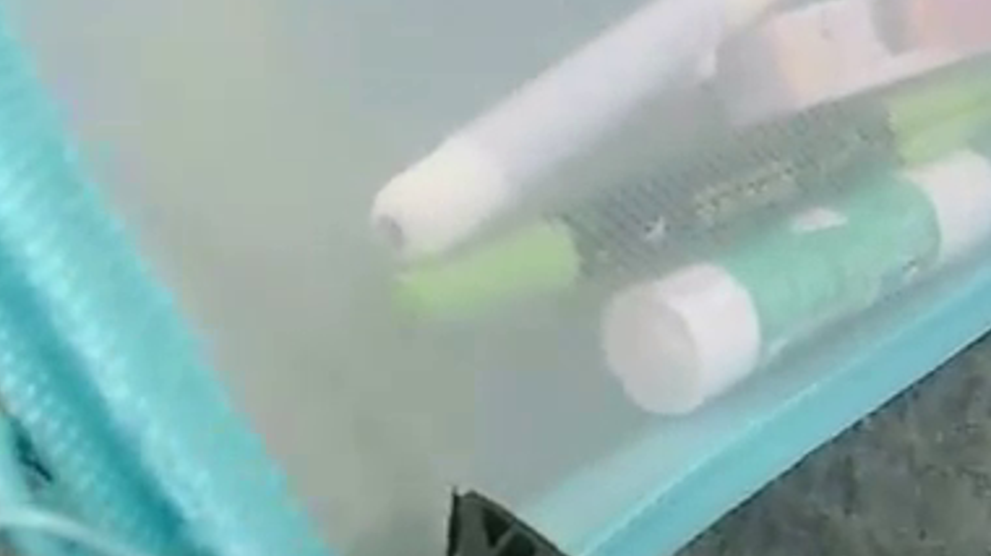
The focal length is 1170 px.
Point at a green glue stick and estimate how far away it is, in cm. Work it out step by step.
Location: (684, 332)
Edges: (783, 224), (828, 323)
Size in pixels = sqrt((828 - 783)^2 + (323 - 224)^2) = 109 px
Physical size: about 1.9 cm
Distance from the camera = focal length * physical size / size in pixels = 1170 * 1.9 / 109 = 20.4 cm
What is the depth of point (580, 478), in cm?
18.4
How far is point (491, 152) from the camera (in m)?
0.18
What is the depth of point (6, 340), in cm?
10.1
